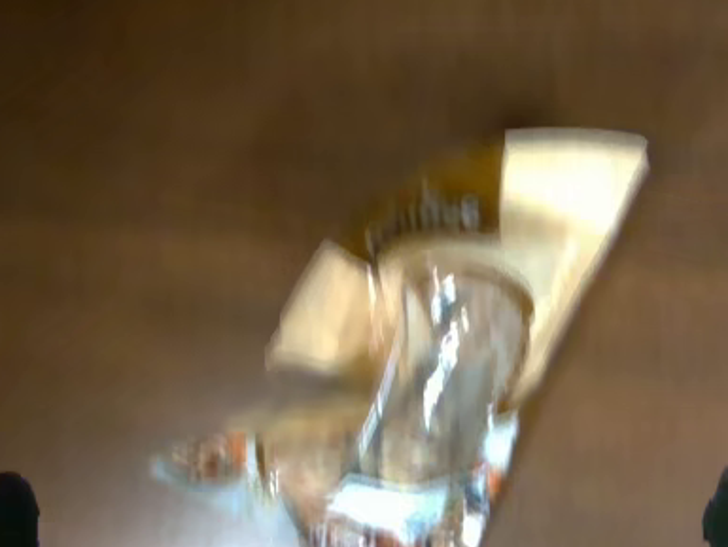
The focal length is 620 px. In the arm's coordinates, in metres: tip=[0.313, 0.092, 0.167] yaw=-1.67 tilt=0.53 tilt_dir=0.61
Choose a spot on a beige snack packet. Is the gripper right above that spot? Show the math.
Beige snack packet: pixel (433, 298)
Spot straight below the gripper: (538, 353)
Error right in the image ≈ -0.035 m
Error up in the image ≈ 0.023 m
Image right, in the arm's axes = (cos(yaw), sin(yaw)) = (cos(-1.67), sin(-1.67)) = (-0.099, -0.995)
Image up, in the arm's axes = (-sin(yaw), cos(yaw)) = (0.995, -0.099)
Move = error right × image right + error up × image up = -0.035 × (-0.099, -0.995) + 0.023 × (0.995, -0.099) = (0.026, 0.033) m
New position = tip + move = (0.313, 0.092) + (0.026, 0.033) = (0.339, 0.125) m
Length of the move = √(0.026² + 0.033²) = 0.042 m
Lined up (within 0.02 m)? 0.042 ≥ 0.02, so no
